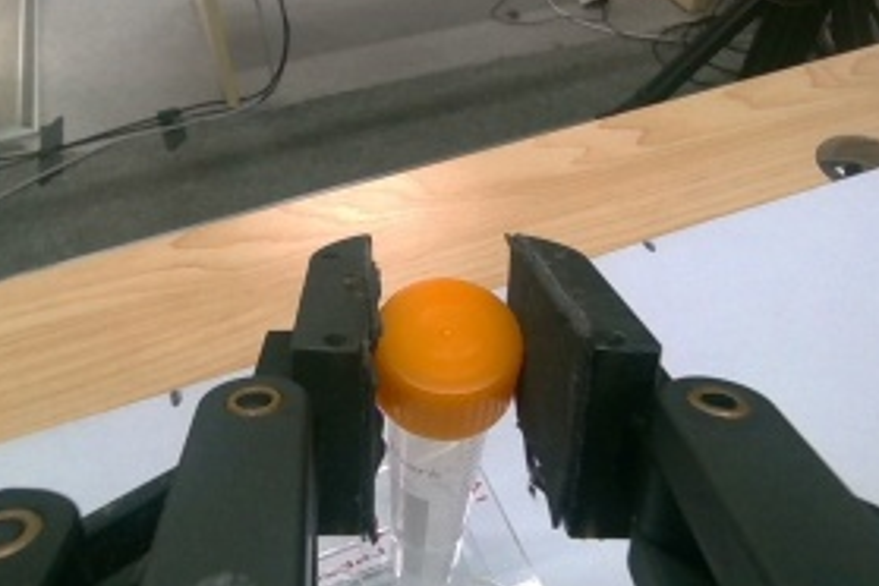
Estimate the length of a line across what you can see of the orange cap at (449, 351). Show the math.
True size ≈ 2.2 cm
Opposite edges: (436, 439), (460, 280)
Apparent size = √((460 − 436)² + (439 − 280)²) = 161 px
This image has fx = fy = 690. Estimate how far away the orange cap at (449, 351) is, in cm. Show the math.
Distance from the camera = focal length × true size / apparent size = 690 × 2.2 / 161 = 9.4 cm
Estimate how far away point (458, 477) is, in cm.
9.8
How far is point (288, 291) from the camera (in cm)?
30.5
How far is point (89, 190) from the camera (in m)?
1.362
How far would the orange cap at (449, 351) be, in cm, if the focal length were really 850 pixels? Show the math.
Distance from the camera = focal length × true size / apparent size = 850 × 2.2 / 161 = 11.6 cm
